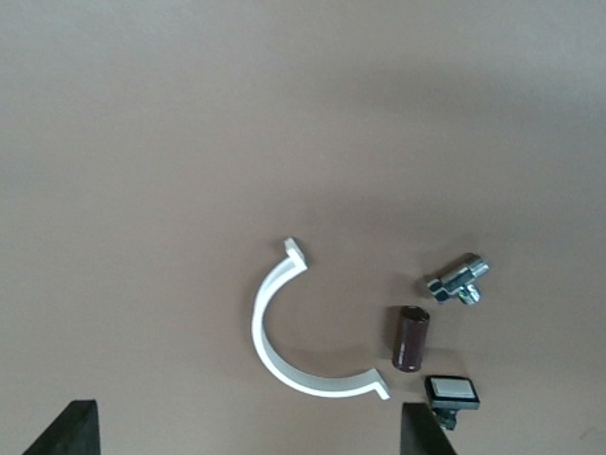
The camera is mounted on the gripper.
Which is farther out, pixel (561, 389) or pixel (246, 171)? pixel (561, 389)
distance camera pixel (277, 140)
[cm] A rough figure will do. 46 cm
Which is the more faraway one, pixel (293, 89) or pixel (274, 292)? pixel (274, 292)
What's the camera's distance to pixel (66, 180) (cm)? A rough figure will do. 47 cm
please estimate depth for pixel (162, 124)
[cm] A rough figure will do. 45 cm
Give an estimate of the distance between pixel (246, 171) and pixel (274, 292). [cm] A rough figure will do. 13 cm
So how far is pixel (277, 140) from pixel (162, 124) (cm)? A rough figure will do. 10 cm
